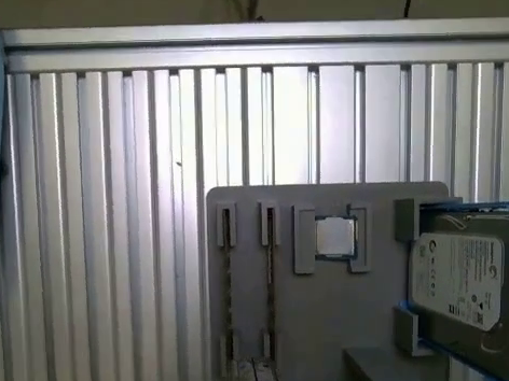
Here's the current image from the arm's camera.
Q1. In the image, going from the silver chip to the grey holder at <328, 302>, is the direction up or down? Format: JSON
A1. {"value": "down"}

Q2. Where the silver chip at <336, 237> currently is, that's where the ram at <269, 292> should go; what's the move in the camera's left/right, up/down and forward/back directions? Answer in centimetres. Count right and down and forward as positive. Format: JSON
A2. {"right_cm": 5.6, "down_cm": -4.6, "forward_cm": -0.8}

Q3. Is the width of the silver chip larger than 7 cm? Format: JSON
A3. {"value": false}

